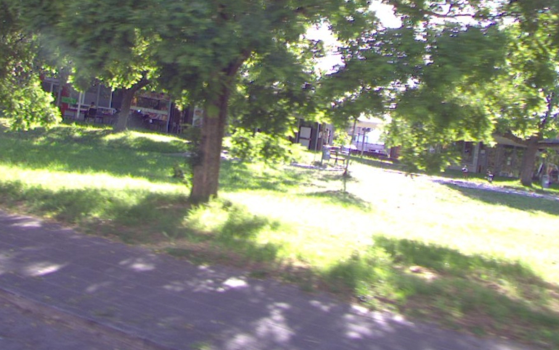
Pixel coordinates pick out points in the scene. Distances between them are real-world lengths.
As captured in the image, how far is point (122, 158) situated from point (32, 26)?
47.1ft

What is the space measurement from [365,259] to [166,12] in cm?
409

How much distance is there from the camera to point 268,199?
1471 cm

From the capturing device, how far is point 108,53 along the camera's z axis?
202 inches

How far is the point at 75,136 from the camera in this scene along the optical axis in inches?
974

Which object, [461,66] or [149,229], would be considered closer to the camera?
[461,66]

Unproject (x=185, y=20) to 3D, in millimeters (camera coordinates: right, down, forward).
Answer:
(-734, -1152, 4608)

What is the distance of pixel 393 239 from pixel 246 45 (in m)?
5.29

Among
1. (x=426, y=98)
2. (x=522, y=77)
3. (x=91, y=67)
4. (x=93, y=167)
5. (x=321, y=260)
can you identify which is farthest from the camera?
(x=93, y=167)

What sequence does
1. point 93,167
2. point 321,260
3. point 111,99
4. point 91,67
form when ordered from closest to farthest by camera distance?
point 91,67 < point 321,260 < point 93,167 < point 111,99

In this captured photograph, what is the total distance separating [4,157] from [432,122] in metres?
12.3

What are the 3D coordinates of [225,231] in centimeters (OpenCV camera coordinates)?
(-73, 70, 799)

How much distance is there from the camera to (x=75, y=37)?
536 centimetres

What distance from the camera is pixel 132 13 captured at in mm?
4761

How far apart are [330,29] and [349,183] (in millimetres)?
18102

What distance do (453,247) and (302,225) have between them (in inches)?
98.4

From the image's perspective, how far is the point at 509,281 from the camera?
7.55 m

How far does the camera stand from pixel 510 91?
1202 centimetres

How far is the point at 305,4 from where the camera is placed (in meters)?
6.04

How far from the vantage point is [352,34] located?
615cm

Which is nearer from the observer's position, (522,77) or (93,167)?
(522,77)

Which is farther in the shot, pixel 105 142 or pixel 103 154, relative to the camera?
pixel 105 142

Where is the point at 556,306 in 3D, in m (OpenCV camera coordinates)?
(2.79, 1.28, 6.77)
